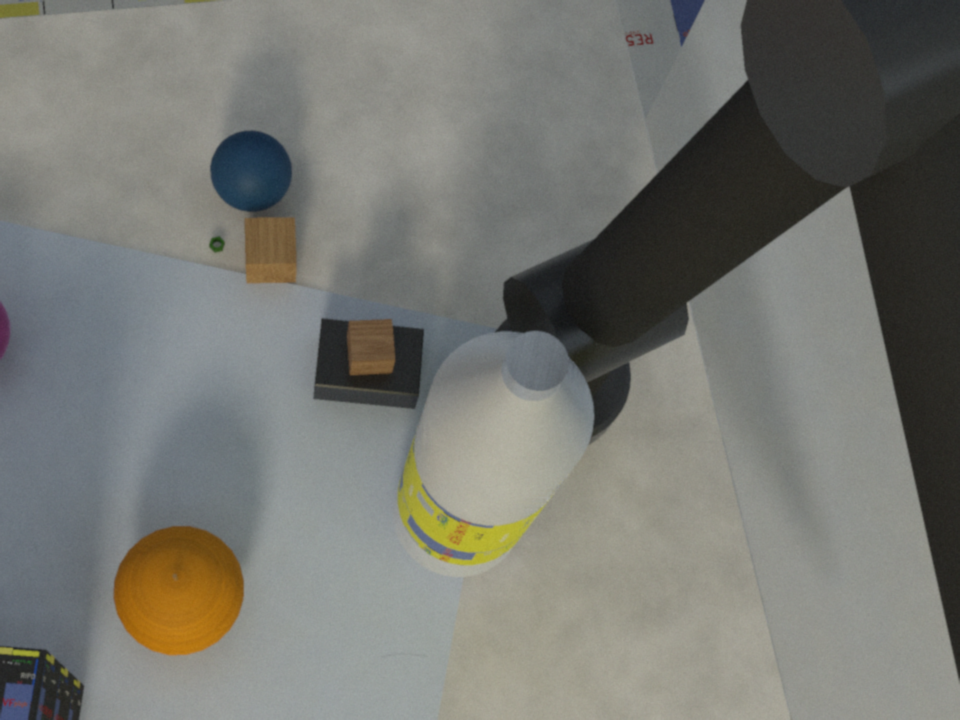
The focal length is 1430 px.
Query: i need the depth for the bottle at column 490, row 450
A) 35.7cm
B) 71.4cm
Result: B)
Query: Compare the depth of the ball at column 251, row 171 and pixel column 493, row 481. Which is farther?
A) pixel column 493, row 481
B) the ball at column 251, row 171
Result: B)
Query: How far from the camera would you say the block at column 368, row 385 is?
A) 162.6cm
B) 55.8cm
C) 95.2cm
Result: C)
